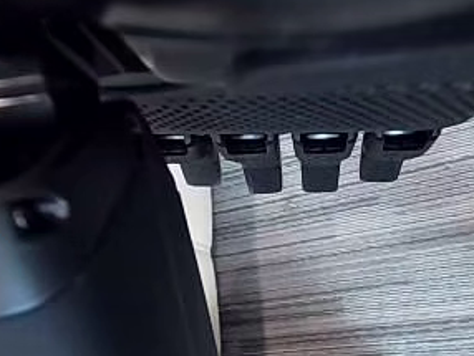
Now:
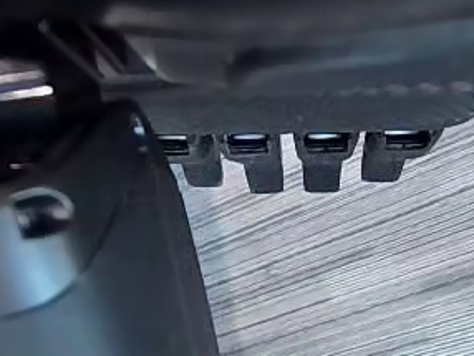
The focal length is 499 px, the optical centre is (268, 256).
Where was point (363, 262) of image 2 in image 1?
[369, 209]
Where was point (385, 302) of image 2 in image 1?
[378, 245]
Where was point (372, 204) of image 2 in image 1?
hidden
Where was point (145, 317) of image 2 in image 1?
on the gripper
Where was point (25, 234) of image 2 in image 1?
on the gripper
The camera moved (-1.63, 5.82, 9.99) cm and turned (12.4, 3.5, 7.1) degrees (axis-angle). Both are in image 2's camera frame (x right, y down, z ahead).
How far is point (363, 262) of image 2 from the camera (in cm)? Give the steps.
In image 1: (369, 209)
Lens distortion: small
With the camera's turn undone = (369, 209) rotated by (-12.4, -3.5, -7.1) degrees = (338, 307)
Shift in y = 307 − 262 = 45 px
Pixels from centre = 307 − 256 = 51 px
Depth = (focal length × move down − pixels from centre × move ahead) ÷ shift = (499 × 5.82 − 51 × 9.99) ÷ 45 = (2904.18 − 509.49) ÷ 45 = 2394.69 ÷ 45 = 53.2 cm
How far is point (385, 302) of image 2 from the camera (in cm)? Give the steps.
In image 1: (378, 245)
Lens distortion: small
With the camera's turn undone = (378, 245) rotated by (-12.4, -3.5, -7.1) degrees = (352, 342)
Shift in y = 342 − 302 = 40 px
Pixels from centre = 342 − 256 = 86 px
Depth = (focal length × move down − pixels from centre × move ahead) ÷ shift = (499 × 5.82 − 86 × 9.99) ÷ 40 = (2904.18 − 859.14) ÷ 40 = 2045.04 ÷ 40 = 51.1 cm
